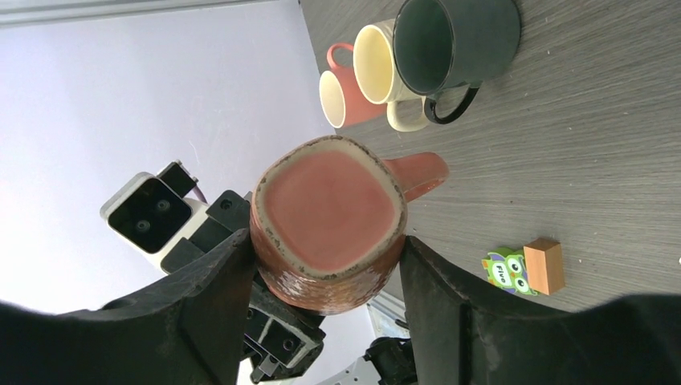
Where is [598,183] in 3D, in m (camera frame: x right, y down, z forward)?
(0.229, -0.012, 0.300)

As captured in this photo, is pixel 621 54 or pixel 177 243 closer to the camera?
pixel 177 243

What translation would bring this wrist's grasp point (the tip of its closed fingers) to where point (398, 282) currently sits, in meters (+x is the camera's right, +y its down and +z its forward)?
(0.132, 0.160, 0.569)

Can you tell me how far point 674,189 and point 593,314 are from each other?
308 mm

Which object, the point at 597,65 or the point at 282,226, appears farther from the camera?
the point at 597,65

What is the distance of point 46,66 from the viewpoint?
639 millimetres

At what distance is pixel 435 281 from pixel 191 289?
0.061 m

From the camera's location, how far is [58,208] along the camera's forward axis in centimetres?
65.4

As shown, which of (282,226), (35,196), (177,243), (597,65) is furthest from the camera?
(35,196)

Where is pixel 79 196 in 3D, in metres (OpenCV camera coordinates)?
(-0.498, 0.000, 0.666)

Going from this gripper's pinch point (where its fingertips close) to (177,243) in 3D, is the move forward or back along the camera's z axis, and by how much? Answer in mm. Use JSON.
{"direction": "forward", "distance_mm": 64}

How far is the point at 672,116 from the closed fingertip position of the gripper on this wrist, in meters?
0.267

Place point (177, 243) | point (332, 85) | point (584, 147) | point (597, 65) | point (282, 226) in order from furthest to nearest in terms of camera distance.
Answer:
point (332, 85)
point (584, 147)
point (597, 65)
point (177, 243)
point (282, 226)

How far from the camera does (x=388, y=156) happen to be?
23.87 inches

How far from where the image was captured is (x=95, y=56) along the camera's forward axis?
666 millimetres

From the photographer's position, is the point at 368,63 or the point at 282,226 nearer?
the point at 282,226

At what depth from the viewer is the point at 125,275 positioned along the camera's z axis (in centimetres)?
70.0

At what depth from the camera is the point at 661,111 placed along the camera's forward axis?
24.7 cm

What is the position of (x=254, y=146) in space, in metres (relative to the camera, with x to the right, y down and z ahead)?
(-0.185, -0.115, 0.790)

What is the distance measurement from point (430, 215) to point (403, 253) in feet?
1.434

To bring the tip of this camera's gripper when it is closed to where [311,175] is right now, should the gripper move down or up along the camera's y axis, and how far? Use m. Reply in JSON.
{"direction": "up", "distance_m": 0.025}

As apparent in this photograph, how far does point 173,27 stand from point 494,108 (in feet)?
2.178

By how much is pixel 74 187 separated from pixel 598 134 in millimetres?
817

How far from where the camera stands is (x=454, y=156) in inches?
17.88

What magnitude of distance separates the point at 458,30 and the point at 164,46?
2.126 ft

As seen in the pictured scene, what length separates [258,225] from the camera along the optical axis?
11.2cm

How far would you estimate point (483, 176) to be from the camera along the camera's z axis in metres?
0.418
